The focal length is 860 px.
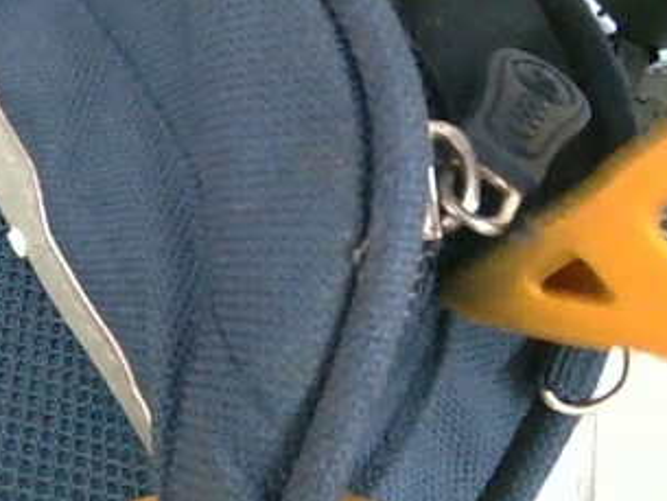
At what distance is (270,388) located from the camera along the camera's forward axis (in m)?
0.075

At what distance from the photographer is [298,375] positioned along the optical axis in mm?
74

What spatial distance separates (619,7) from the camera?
0.326 meters

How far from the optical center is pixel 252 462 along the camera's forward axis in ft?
0.241

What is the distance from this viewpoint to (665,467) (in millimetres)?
310

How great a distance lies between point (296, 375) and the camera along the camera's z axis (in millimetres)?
74
